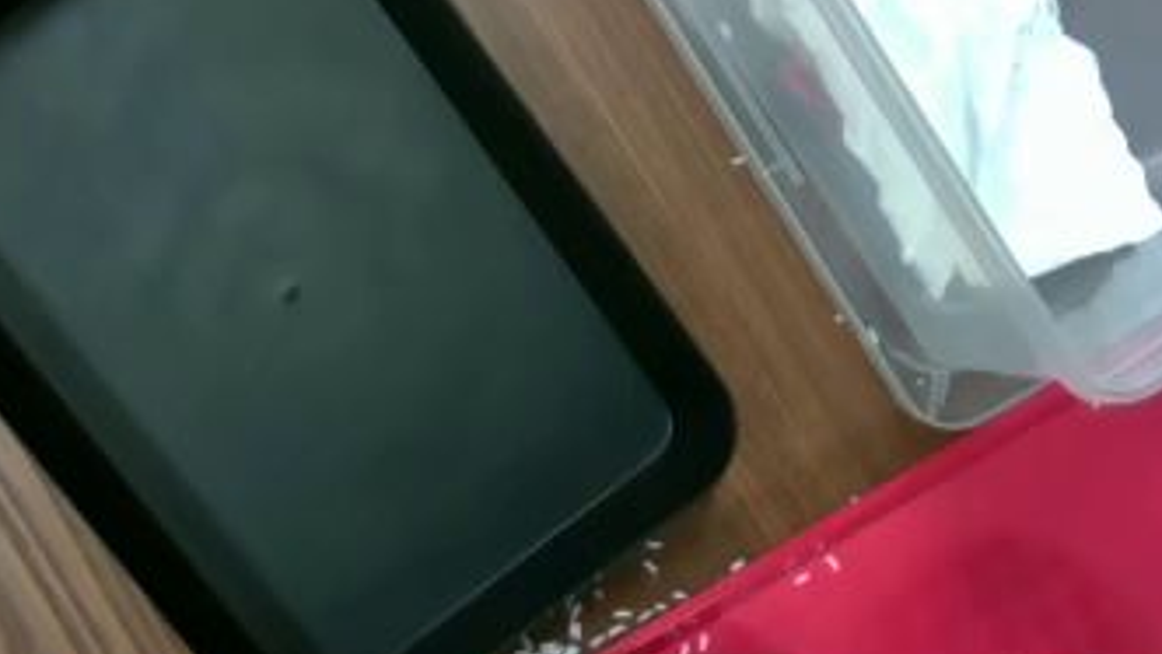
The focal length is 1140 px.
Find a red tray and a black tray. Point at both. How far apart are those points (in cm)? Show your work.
Red tray: at (1111, 536), depth ≈ 43.2 cm
Black tray: at (162, 134), depth ≈ 38.8 cm
Difference in the image plane ≈ 37.7 cm
Depth difference = 43.2 − 38.8 = 4.4 cm
Straight-line distance = √(difference in the image plane² + depth difference²) = √(37.7² + 4.4²) = 38.0 cm
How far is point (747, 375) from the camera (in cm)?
41.3
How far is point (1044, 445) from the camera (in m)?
0.425
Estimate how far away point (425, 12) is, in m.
0.390
